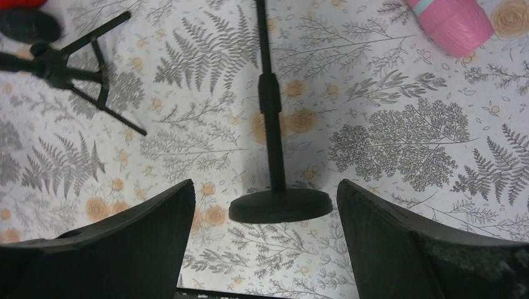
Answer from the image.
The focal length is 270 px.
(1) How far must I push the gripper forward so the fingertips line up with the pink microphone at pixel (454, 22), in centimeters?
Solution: About 17.2 centimeters.
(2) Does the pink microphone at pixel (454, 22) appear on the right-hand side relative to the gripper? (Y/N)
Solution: Y.
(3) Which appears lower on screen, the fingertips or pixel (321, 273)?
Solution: Pixel (321, 273).
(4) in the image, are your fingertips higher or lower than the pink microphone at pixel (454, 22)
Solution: Lower.
